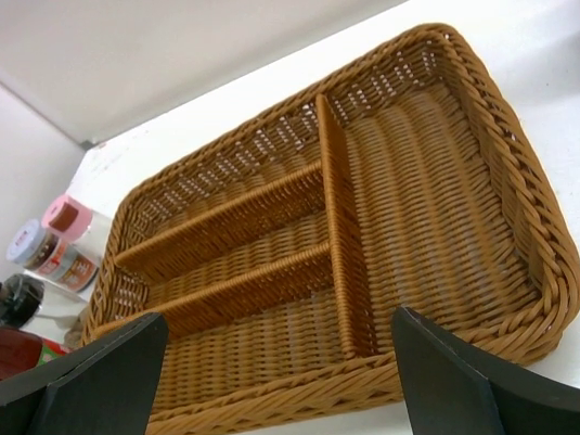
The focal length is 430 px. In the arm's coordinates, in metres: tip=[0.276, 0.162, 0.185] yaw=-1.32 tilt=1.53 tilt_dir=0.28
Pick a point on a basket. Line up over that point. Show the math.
Basket: at (390, 187)
Going straight down, the gripper lands at: (430, 431)
Offset right in the image ≈ 0.012 m (measured in the arm's xy plane; from this camera angle, the point appears left of the landing spot)
Offset up in the image ≈ 0.193 m
Image right, in the arm's axes = (cos(yaw), sin(yaw)) = (cos(-1.32), sin(-1.32)) = (0.248, -0.969)
Image up, in the arm's axes = (-sin(yaw), cos(yaw)) = (0.969, 0.248)
Move = offset right × image right + offset up × image up = 0.012 × (0.248, -0.969) + 0.193 × (0.969, 0.248) = (0.190, 0.036) m
New position = tip + move = (0.276, 0.162) + (0.190, 0.036) = (0.466, 0.198) m
Length of the move = √(0.190² + 0.036²) = 0.193 m
Lined up before moving (within 0.02 m)? 0.193 ≥ 0.02, so no
